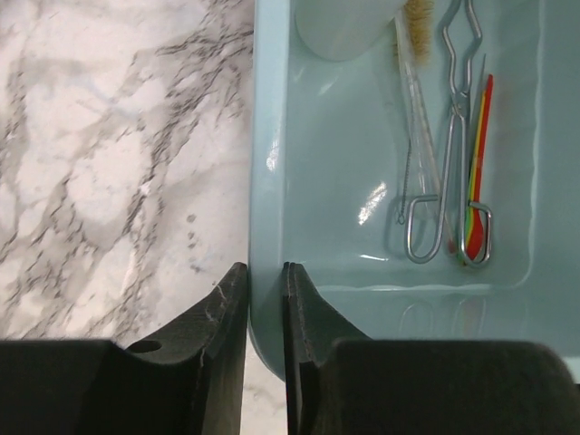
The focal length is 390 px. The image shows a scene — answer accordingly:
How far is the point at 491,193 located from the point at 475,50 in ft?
0.357

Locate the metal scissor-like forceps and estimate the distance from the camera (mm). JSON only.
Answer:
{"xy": [450, 136], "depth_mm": 295}

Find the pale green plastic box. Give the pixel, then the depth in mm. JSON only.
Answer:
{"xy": [266, 136], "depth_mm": 126}

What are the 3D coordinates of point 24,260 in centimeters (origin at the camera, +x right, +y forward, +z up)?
(-17.8, 25.9, -2.9)

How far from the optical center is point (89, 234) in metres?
0.265

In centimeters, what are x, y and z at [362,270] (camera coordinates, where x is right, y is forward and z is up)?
(5.4, 29.2, -3.9)

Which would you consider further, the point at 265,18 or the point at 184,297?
the point at 184,297

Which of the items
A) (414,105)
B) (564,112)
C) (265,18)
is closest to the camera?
(265,18)

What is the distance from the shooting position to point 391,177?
29.3 centimetres

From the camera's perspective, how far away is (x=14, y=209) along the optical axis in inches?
10.14

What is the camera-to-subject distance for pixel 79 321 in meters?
0.266

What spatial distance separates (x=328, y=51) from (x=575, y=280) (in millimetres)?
213

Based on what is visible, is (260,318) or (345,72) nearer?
(260,318)

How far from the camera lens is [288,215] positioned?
11.04 inches

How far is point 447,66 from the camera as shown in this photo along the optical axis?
0.295m

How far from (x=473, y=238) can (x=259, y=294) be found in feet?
0.727

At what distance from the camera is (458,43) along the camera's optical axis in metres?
0.295

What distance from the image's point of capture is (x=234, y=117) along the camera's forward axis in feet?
0.909

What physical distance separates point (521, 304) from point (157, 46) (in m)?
0.291
